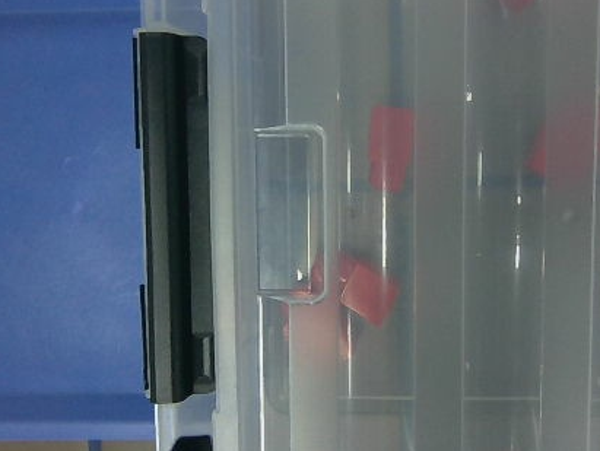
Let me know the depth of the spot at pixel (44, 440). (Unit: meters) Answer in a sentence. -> The depth is 0.509 meters.
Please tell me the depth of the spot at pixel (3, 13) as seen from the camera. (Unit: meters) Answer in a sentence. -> I'd estimate 0.485 meters.
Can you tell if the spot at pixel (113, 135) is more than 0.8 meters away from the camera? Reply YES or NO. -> NO
